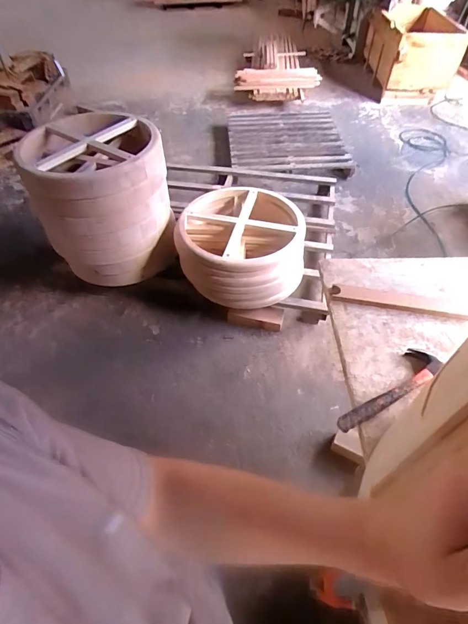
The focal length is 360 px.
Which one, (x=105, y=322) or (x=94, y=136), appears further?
(x=105, y=322)

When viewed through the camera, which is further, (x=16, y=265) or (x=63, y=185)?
(x=16, y=265)

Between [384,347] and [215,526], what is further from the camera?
[384,347]

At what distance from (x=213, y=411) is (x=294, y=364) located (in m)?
0.448

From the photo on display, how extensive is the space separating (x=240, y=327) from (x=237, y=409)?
42.7 centimetres

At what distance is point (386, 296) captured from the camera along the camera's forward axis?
921 mm

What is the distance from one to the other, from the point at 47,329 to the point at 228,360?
895mm

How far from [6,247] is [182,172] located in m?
1.202

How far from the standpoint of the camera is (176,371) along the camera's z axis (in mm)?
1654

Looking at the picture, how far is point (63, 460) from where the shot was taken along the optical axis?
0.961ft

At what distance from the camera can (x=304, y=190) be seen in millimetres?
2491

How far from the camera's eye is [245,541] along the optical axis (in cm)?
32.7

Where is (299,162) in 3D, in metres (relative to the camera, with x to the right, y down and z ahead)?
(0.470, -1.077, 2.617)

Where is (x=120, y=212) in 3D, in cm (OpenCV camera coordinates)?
(-43.7, -38.0, 139.7)

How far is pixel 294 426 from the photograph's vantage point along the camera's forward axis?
1464mm

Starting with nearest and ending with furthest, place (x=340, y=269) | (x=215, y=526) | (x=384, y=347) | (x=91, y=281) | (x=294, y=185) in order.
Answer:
1. (x=215, y=526)
2. (x=384, y=347)
3. (x=340, y=269)
4. (x=91, y=281)
5. (x=294, y=185)

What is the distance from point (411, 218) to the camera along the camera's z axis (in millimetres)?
2368

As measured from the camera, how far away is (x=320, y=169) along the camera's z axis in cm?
264.1

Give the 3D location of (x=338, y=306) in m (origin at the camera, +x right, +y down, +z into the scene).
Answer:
(0.260, -0.014, 0.905)

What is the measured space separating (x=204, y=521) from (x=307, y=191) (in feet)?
7.914

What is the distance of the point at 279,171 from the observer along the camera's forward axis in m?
2.540

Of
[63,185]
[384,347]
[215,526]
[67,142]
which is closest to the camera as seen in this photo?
[215,526]

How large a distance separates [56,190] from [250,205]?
0.876m
